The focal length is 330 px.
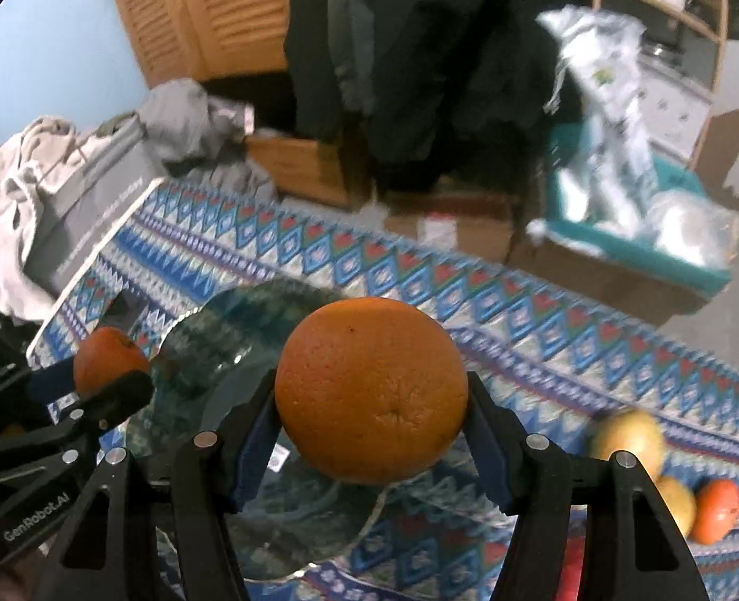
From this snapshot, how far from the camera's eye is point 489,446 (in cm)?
7.5

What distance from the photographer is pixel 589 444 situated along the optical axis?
0.21 m

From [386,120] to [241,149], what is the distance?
0.58 metres

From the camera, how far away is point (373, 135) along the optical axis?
0.48 meters

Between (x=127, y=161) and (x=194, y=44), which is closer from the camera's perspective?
(x=127, y=161)

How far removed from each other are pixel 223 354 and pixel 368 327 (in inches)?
9.80

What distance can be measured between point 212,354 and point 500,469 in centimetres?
29.1

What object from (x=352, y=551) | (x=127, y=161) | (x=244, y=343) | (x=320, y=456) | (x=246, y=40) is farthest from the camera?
(x=246, y=40)

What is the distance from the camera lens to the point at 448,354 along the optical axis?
0.312 feet

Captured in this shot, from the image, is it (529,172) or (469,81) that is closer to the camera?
(469,81)

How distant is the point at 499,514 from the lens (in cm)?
18.6

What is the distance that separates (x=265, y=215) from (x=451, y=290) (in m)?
0.23

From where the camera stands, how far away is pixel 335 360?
0.290 feet

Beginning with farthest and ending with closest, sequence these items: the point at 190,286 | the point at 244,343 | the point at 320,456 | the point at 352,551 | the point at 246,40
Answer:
the point at 246,40
the point at 190,286
the point at 244,343
the point at 352,551
the point at 320,456

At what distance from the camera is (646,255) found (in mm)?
320

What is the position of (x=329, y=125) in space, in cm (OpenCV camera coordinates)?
(-7.4, -32.1, 53.6)

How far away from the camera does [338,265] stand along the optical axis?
32.4 cm

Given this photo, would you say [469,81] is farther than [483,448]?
Yes

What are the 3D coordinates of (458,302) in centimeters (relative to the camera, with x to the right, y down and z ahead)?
(7.8, 0.2, 27.8)

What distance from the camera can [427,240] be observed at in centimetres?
65.4

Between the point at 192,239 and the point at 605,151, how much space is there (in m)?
0.60

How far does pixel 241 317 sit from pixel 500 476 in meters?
0.29

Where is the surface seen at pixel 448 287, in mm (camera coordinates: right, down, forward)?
(72, -11, 290)
